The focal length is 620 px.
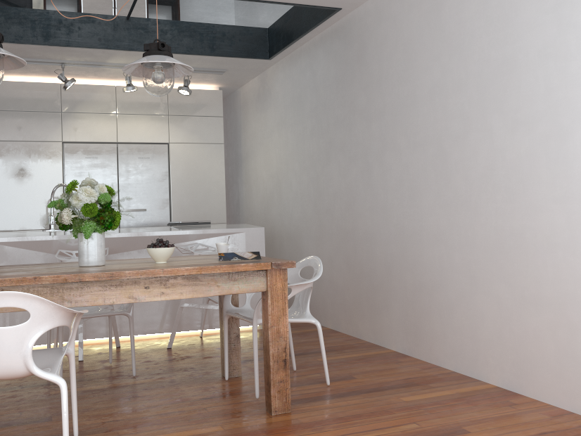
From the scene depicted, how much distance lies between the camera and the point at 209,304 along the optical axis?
15.4ft

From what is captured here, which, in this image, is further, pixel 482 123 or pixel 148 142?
pixel 148 142

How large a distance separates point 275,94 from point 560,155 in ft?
12.4

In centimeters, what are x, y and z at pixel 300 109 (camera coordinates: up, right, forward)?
(100, 9, 572)

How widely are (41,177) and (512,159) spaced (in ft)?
16.0

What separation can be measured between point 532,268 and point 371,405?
1047 mm

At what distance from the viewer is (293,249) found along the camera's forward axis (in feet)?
19.6

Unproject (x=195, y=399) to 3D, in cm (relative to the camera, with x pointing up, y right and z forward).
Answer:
(-96, -50, 331)

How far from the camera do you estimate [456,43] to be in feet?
11.9

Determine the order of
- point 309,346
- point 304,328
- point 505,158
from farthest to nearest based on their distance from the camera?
point 304,328, point 309,346, point 505,158

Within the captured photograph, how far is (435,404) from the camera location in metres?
3.12

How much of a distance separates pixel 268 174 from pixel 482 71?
3.41m

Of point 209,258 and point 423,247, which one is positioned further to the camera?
point 423,247

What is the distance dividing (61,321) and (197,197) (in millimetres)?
4658

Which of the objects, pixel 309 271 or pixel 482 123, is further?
pixel 309 271

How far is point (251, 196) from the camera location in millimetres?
7084

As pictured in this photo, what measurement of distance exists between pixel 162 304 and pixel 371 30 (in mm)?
2654

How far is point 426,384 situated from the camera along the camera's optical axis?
348cm

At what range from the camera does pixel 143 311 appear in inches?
195

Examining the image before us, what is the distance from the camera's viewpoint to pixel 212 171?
7.08 meters

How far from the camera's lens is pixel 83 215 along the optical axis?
10.0ft

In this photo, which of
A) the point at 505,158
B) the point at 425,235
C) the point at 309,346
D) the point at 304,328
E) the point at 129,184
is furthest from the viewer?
the point at 129,184

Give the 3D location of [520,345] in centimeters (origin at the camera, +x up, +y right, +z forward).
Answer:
(-65, 117, 323)
